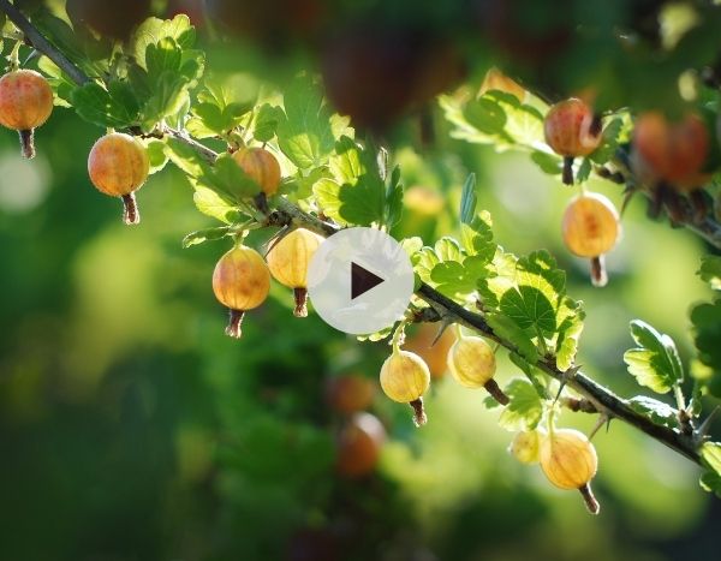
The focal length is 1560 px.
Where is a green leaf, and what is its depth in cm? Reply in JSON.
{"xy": [495, 120], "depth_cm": 41.1}
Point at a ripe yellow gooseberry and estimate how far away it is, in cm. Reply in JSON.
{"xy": [591, 231], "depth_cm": 40.5}
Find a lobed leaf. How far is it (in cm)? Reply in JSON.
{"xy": [654, 358], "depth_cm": 40.5}
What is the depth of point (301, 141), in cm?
38.5
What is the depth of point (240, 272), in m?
0.38
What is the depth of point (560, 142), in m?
0.37
